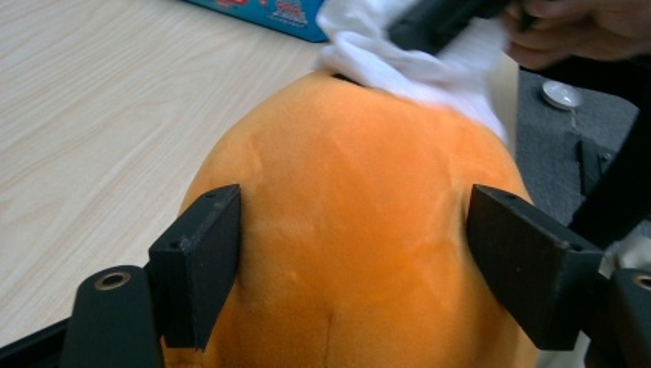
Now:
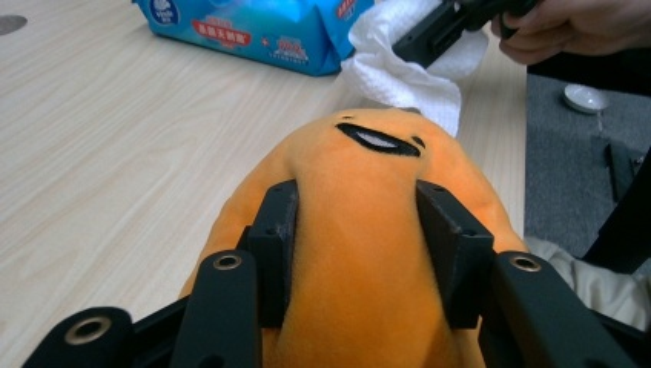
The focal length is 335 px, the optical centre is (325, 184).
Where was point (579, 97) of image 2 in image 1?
[556, 93]
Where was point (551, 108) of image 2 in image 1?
[530, 103]
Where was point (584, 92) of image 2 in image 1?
[561, 89]
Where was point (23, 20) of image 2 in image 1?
out of view
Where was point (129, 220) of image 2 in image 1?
[120, 170]
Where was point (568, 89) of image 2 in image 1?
[546, 85]
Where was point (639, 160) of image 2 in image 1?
[606, 156]
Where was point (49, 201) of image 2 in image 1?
[32, 148]
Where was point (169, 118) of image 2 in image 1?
[161, 73]
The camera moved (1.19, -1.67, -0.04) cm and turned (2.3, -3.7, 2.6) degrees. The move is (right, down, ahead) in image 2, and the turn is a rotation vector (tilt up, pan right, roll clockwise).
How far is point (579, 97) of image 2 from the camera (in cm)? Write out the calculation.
Same point in image 1: (556, 93)
Lens distortion: small
With the camera's turn undone = (556, 93) rotated by (-2.3, 3.7, -2.6) degrees = (582, 92)
Shift in y = 92 - 97 = -5 px, too small to triangulate
Estimated depth ~ 131.8 cm
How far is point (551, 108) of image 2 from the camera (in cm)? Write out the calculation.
Same point in image 1: (530, 103)
Lens distortion: small
With the camera's turn undone = (530, 103) rotated by (-2.3, 3.7, -2.6) degrees = (555, 104)
Shift in x = 555 - 551 = 4 px, too small to triangulate
Estimated depth ~ 131.7 cm
